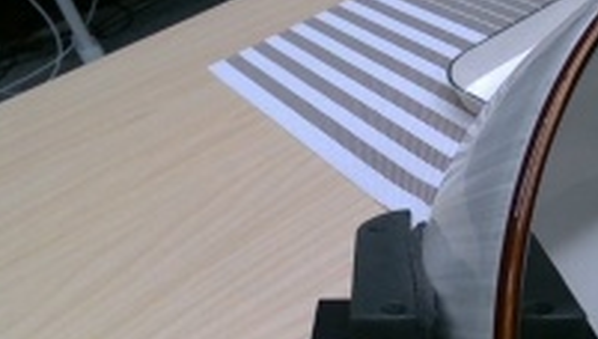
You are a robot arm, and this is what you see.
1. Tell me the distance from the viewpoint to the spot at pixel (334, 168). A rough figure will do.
36 cm
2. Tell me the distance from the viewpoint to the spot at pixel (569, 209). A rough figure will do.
12 cm
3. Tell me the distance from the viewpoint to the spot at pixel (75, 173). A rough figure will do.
42 cm
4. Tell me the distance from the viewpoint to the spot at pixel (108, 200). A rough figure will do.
39 cm
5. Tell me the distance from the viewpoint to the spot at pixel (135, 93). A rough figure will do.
49 cm
